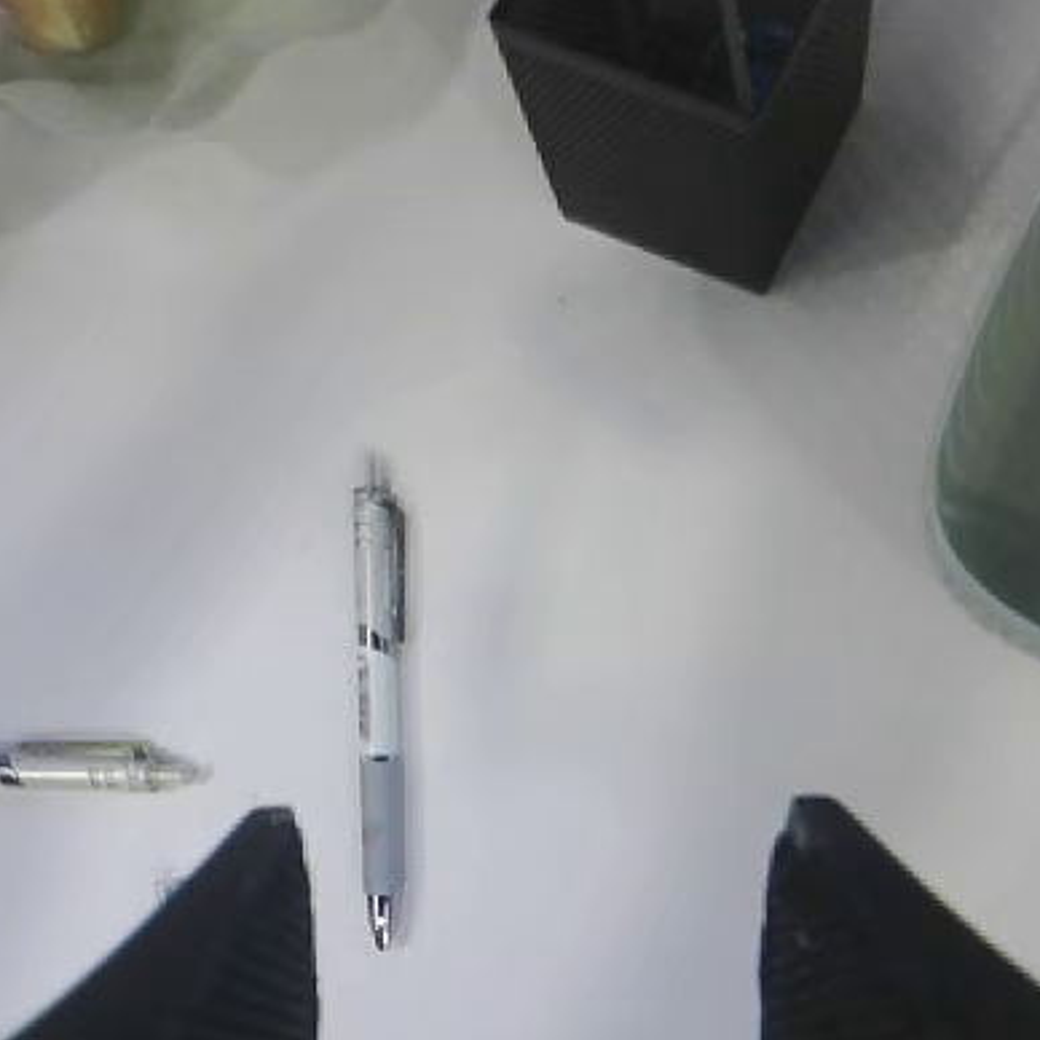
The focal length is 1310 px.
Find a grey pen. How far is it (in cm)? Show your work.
Pixel: (379, 521)
Edge pixels: (378, 464), (387, 947)
Size in pixels = sqrt((387 - 378)^2 + (947 - 464)^2) = 483 px
True size: about 14.7 cm
Depth = focal length * true size / size in pixels = 1310 * 14.7 / 483 = 39.9 cm
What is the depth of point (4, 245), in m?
0.460
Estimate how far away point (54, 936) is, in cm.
41.0
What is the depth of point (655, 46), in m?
0.395
